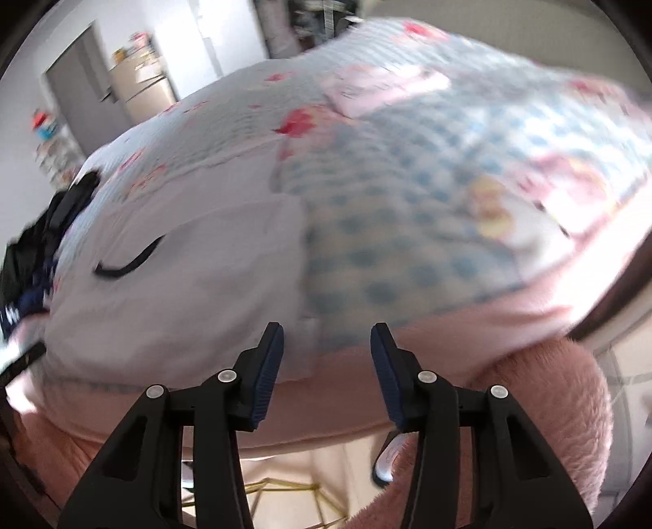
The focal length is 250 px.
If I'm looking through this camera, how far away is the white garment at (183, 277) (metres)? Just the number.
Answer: 0.177
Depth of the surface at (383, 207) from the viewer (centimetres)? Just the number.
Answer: 18.5
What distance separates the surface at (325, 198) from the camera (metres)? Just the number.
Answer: 0.204
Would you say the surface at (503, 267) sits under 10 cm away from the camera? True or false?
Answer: false
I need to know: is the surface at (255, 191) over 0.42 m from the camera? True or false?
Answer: false
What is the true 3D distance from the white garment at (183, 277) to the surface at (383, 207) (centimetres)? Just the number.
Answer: 16.7
